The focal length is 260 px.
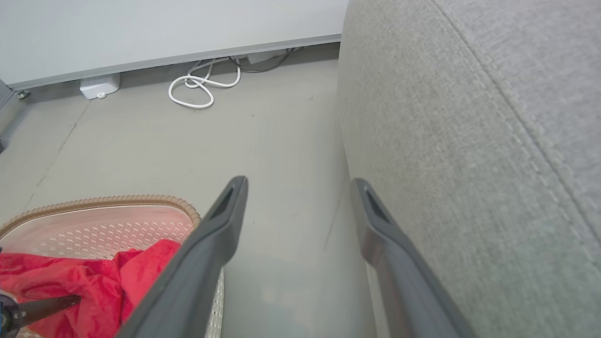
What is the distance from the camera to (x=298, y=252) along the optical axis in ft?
1.38

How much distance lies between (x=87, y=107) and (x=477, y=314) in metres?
0.90

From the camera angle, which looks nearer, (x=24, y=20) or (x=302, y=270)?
(x=302, y=270)

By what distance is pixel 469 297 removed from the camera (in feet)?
0.35

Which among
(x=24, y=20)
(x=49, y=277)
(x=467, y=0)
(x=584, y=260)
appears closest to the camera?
(x=584, y=260)

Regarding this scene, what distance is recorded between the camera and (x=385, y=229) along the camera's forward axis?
7.5 centimetres

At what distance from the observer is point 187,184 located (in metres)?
0.52

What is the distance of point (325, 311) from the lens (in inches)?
14.48

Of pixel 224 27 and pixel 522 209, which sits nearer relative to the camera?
pixel 522 209

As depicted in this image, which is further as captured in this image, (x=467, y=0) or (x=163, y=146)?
(x=163, y=146)

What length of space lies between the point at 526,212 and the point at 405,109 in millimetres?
93

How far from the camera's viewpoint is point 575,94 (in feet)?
0.32

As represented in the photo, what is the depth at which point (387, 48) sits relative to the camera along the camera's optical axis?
0.20m

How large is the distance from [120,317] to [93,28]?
0.62 m

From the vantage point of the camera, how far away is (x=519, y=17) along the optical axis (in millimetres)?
128

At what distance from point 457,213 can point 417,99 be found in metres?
0.07

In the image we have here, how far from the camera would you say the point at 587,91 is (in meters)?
0.10

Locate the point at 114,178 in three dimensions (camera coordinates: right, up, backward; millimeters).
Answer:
(-390, -19, -540)

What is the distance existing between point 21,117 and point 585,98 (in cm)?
107.3

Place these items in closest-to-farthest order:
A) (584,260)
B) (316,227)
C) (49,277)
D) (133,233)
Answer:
(584,260)
(49,277)
(133,233)
(316,227)

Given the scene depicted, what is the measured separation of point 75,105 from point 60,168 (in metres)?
0.23

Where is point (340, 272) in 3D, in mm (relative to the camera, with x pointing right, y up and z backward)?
(61, -158, -397)

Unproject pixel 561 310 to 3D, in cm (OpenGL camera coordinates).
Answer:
(8.4, -4.6, -7.8)
